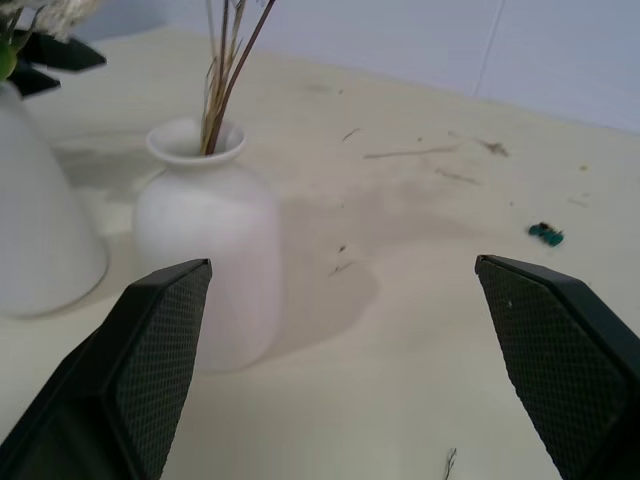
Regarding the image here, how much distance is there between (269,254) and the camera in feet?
0.705

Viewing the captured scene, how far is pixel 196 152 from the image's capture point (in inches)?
8.34

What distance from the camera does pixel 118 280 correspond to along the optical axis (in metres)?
0.299

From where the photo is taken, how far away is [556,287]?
0.240ft

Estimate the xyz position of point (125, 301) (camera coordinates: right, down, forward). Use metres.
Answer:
(-0.035, 0.012, 0.072)

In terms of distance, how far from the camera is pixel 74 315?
0.273 m

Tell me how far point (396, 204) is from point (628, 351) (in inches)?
14.00

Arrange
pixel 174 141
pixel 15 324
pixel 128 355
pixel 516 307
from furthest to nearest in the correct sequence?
pixel 15 324, pixel 174 141, pixel 516 307, pixel 128 355

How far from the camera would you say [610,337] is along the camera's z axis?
0.063 meters

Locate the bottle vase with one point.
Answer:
[238, 250]

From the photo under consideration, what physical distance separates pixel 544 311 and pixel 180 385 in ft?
0.236

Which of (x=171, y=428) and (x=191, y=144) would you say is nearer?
(x=171, y=428)

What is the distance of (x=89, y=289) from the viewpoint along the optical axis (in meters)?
0.277

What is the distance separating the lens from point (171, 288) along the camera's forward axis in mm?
76

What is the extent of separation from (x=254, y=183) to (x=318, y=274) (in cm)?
13.4

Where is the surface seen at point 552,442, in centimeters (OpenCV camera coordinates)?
(4.3, 3.7, 7.1)

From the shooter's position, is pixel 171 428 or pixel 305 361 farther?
pixel 305 361

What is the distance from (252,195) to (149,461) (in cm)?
14.6
